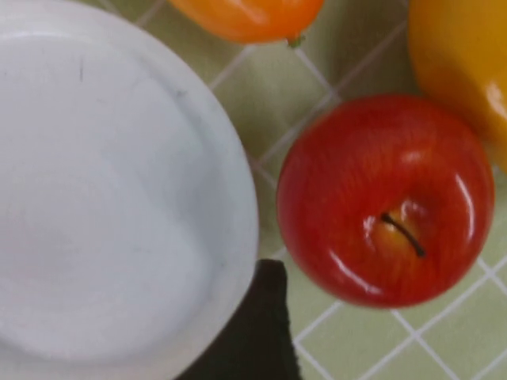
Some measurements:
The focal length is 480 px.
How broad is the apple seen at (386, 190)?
The apple seen at (386, 190): about 7.8 centimeters.
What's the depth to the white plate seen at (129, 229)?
Looks like 23.0 centimeters.
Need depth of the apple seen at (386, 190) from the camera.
Roughly 16.4 centimeters from the viewpoint.
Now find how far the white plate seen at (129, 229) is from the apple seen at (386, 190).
12.5 centimeters
